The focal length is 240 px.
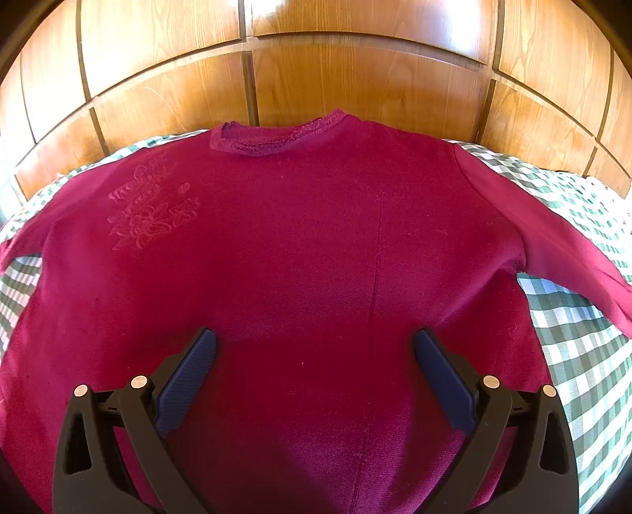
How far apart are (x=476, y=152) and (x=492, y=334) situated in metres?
0.268

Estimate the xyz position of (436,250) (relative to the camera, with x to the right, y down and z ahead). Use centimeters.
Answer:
(6.9, -0.8, 12.6)

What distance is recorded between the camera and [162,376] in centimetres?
6.5

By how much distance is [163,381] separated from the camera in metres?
0.063

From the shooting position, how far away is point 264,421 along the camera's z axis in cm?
8.1

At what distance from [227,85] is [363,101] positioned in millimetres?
218

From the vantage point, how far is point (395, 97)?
0.970 ft

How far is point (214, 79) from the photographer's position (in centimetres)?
28.4

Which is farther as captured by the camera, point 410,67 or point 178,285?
point 410,67

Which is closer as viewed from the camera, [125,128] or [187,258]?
[187,258]

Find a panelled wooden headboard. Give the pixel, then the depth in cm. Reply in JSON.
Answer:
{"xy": [356, 79], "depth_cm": 28.2}

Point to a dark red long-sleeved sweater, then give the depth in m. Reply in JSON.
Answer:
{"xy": [300, 245], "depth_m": 0.131}

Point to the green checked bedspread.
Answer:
(573, 328)

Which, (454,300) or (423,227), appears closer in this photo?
(454,300)

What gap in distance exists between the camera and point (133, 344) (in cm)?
9.7

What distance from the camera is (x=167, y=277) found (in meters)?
0.122

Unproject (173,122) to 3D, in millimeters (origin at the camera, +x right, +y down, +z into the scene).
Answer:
(-261, -261, 337)

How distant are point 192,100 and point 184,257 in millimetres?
354

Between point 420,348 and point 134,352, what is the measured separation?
140 millimetres

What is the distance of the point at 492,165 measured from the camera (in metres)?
0.225
